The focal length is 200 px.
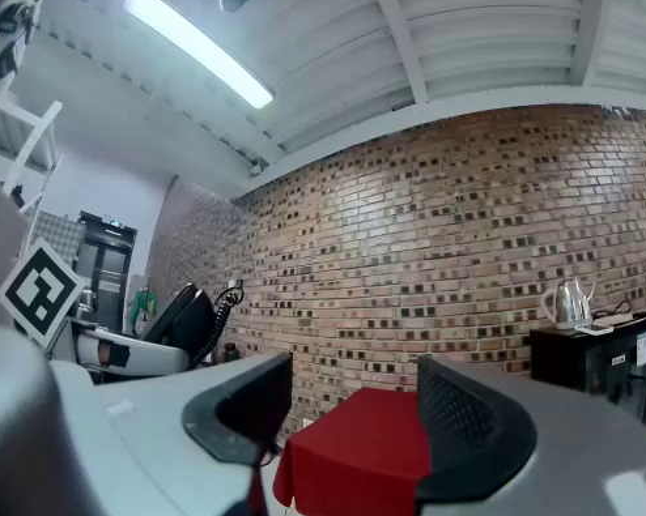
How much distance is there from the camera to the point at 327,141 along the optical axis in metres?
1.647

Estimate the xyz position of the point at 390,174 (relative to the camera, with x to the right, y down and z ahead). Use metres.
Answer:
(0.432, -0.559, 1.200)

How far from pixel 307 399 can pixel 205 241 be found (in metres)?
2.351

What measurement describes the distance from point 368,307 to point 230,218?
76.54 inches

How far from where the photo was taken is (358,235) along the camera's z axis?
3.994 ft

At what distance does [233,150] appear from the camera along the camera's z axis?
6.790 feet

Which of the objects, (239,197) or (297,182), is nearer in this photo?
(297,182)

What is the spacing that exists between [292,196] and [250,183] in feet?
2.748

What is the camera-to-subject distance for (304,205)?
5.166 ft

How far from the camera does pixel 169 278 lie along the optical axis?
10.753 ft

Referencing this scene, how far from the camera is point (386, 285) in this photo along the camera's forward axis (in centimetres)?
103.8

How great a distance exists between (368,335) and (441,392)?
1055 millimetres

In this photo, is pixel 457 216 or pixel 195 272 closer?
pixel 457 216

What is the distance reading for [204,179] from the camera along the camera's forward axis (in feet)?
6.820

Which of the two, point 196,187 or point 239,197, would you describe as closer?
point 239,197

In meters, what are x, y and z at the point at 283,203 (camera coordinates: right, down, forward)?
(-0.361, -0.489, 1.747)

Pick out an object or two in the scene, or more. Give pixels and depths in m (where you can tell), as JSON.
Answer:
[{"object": "red table", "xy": [362, 460]}, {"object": "handset", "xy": [183, 315], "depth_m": 0.190}]

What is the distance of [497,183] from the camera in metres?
0.795
